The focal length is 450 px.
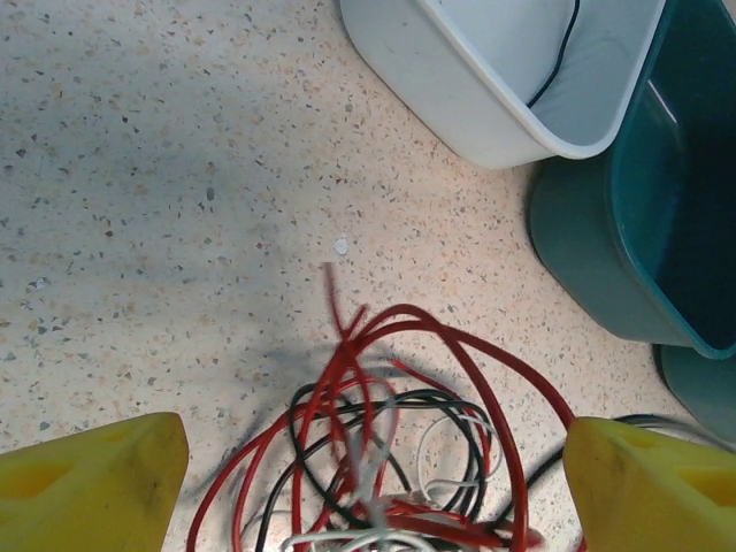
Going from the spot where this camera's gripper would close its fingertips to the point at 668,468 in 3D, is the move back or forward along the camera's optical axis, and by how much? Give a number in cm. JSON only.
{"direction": "back", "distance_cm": 2.5}

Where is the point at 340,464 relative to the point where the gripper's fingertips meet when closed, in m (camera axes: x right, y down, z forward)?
(-0.013, 0.050, 0.106)

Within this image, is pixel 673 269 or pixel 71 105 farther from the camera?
pixel 673 269

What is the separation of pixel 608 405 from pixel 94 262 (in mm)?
319

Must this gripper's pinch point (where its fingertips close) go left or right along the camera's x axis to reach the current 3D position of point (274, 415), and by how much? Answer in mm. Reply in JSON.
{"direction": "left", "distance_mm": 41}

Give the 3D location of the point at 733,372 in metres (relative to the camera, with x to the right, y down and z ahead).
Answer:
(0.239, 0.063, 0.290)

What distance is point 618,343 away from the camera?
321 millimetres

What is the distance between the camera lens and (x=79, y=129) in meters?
0.164

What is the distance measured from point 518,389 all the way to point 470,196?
0.386 ft

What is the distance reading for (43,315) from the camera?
0.501 feet

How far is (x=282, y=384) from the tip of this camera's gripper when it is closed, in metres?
0.108

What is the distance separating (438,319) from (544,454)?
114 millimetres

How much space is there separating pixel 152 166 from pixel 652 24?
28.9cm

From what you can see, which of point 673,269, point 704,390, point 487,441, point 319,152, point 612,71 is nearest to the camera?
point 319,152

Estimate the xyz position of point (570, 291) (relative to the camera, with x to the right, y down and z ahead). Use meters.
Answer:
(0.130, 0.010, 0.285)

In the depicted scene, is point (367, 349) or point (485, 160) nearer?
point (367, 349)

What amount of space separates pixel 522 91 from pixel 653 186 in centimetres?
15.8

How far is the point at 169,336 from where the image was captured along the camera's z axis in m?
0.172

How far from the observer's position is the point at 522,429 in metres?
0.263

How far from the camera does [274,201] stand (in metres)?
0.200

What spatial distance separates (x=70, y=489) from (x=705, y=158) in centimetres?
47.3

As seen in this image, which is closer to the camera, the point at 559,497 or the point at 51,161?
the point at 51,161

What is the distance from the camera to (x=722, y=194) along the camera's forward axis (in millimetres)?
350

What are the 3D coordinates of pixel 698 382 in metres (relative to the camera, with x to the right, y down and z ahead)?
(0.234, 0.076, 0.314)

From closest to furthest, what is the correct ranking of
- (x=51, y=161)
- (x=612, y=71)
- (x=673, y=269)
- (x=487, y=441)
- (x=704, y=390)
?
1. (x=51, y=161)
2. (x=487, y=441)
3. (x=612, y=71)
4. (x=704, y=390)
5. (x=673, y=269)

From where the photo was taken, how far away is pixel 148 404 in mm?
166

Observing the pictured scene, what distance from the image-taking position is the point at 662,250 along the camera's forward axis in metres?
0.352
